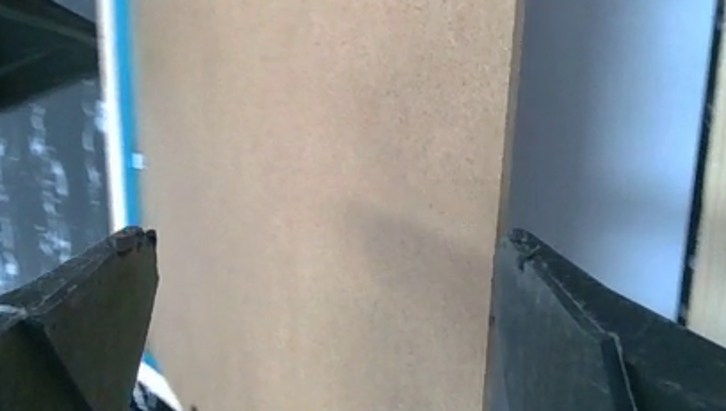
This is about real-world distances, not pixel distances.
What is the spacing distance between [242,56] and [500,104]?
0.132 meters

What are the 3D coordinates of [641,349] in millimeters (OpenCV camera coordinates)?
(31, 16, 86)

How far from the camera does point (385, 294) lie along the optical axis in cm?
22.4

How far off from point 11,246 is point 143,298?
544mm

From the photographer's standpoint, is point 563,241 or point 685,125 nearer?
point 685,125

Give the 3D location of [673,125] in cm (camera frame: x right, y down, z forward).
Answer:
(8.4, -2.2, 20.9)

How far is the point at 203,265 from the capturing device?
13.53 inches

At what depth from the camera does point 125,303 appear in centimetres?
12.8

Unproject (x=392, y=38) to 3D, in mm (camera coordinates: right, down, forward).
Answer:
(8, -44, 202)

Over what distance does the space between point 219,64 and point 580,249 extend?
15.1cm

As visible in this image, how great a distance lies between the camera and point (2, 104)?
1.299 feet

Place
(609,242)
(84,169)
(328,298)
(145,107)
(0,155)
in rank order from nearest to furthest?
(609,242), (328,298), (145,107), (84,169), (0,155)

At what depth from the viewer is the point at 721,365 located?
0.082 m

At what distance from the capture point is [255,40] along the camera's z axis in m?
0.267

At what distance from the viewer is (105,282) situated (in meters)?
0.118

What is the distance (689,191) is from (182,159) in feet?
0.718

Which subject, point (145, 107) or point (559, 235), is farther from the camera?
point (145, 107)

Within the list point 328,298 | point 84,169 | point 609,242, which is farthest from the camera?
point 84,169

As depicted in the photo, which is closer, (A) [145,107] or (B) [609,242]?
(B) [609,242]

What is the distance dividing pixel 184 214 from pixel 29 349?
0.870 ft

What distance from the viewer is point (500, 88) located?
0.171 meters

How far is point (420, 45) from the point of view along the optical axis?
0.630ft

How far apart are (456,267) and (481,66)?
5.1 cm
